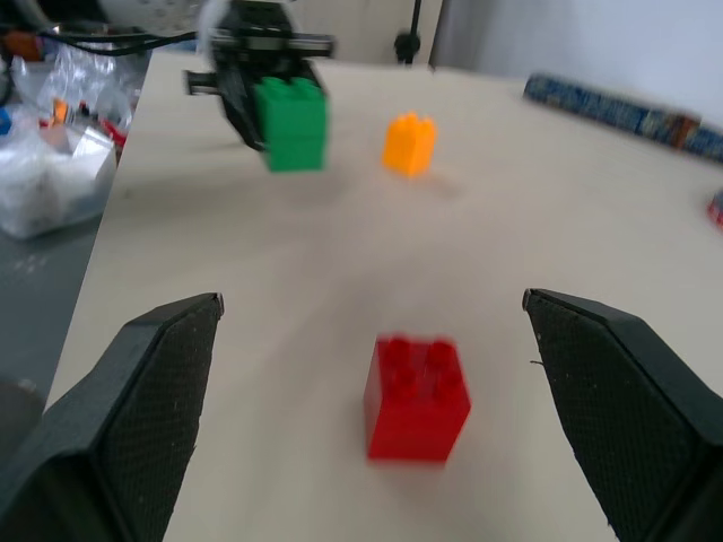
<question>How much is the distance from the surface at [586, 425] to the surface at [308, 62]?</question>
<answer>~275 mm.</answer>
<question>Work out how far the surface at [208, 57] is from the camera's viewpoint.</question>
<answer>~265 mm.</answer>
<question>Okay, the surface at [166, 377] versus the surface at [551, 384]: which one's closer to the camera?</question>
<answer>The surface at [166, 377].</answer>
<question>What's the distance between the surface at [208, 57] and the surface at [551, 384]?</question>
<answer>~262 mm.</answer>
<question>Next: the surface at [308, 62] or the surface at [603, 506], which is closer to the camera?</question>
<answer>The surface at [603, 506].</answer>
<question>What's the z-distance of the surface at [586, 425] from the camera?</question>
<answer>~78 mm.</answer>
